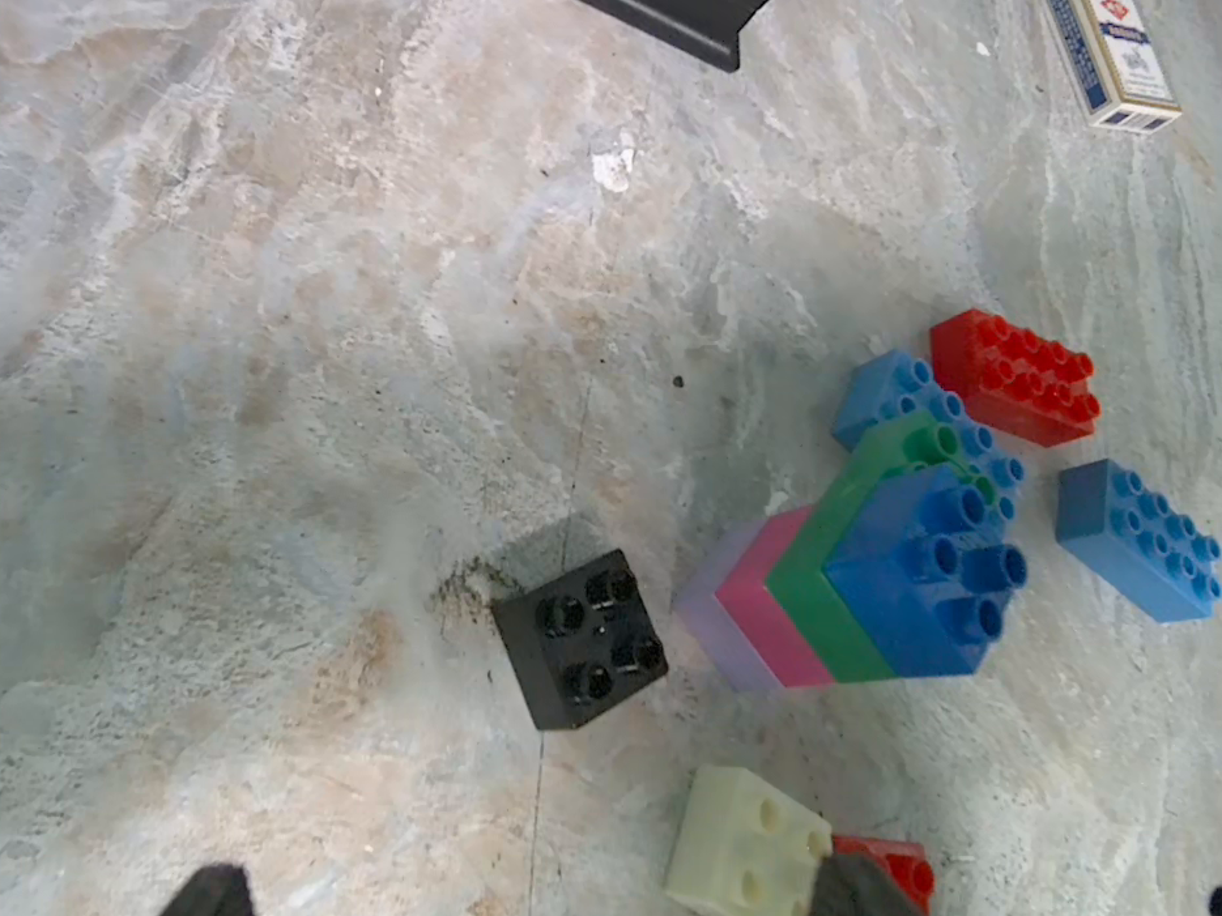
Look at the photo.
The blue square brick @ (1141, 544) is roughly 3.5 cm across.
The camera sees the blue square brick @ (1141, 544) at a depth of 32.8 cm.
